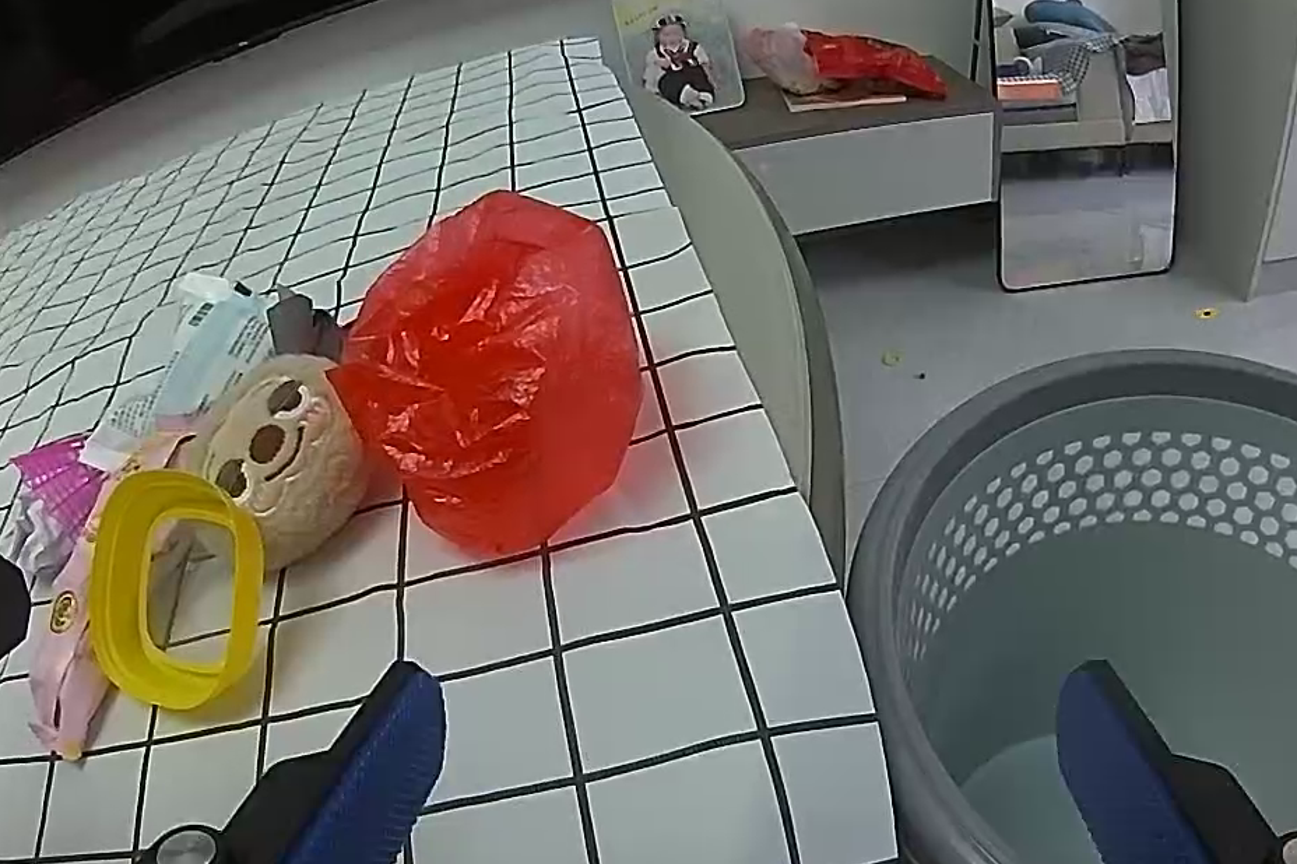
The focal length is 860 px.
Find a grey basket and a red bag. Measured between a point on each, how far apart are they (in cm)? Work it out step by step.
Grey basket: pixel (1092, 491), depth ≈ 36.1 cm
Red bag: pixel (485, 372), depth ≈ 22.4 cm
Difference in the image plane ≈ 22.6 cm
Depth difference = 36.1 − 22.4 = 13.7 cm
Straight-line distance = √(difference in the image plane² + depth difference²) = √(22.6² + 13.7²) = 26.4 cm
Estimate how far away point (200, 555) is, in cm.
26.4
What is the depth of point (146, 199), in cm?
58.7
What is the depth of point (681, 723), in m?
0.205
